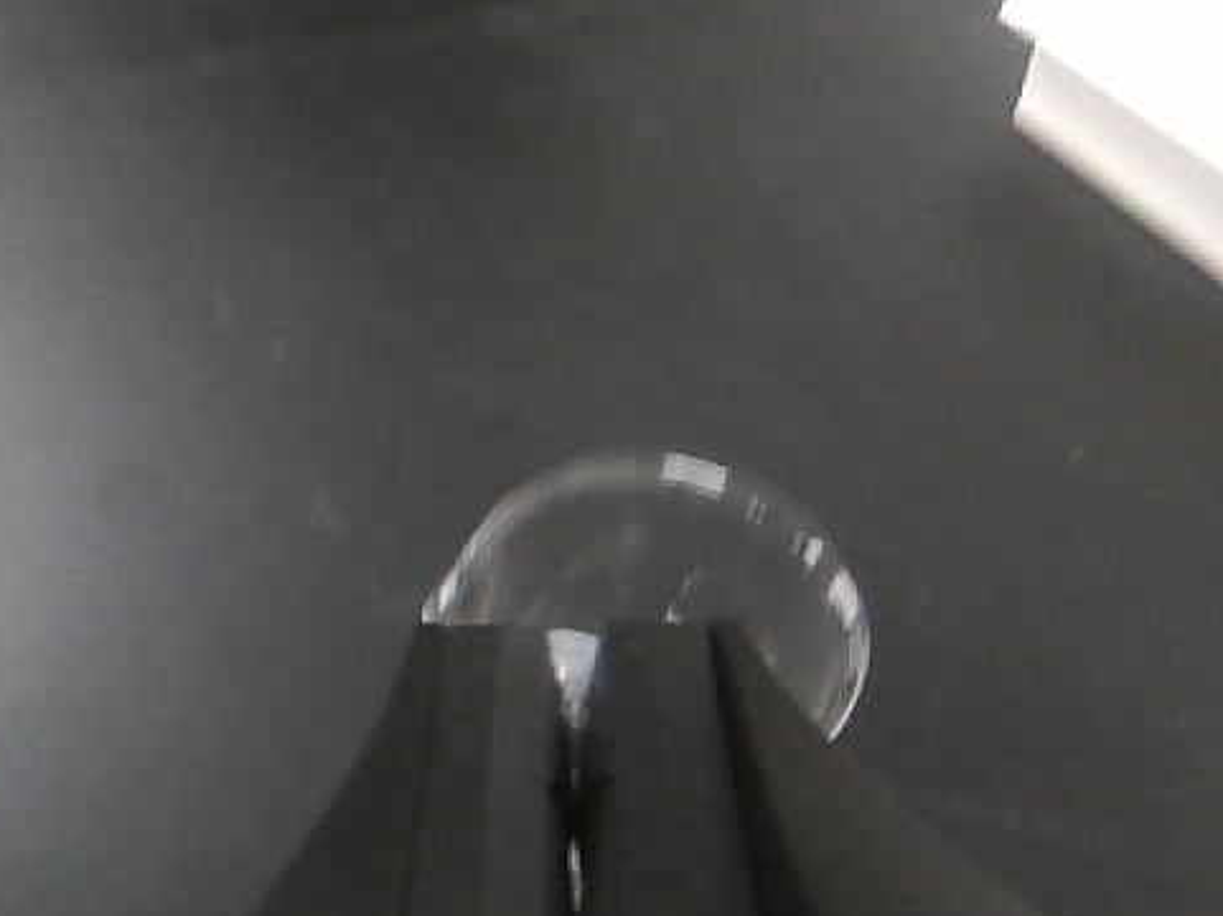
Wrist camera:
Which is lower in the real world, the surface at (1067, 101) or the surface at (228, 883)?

surface at (228, 883)

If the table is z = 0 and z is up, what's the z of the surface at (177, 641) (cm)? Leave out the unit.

0.0

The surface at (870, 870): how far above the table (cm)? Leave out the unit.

22.1

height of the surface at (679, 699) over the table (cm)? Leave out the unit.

20.5

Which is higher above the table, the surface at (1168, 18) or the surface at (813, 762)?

surface at (813, 762)

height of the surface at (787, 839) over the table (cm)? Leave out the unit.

21.8

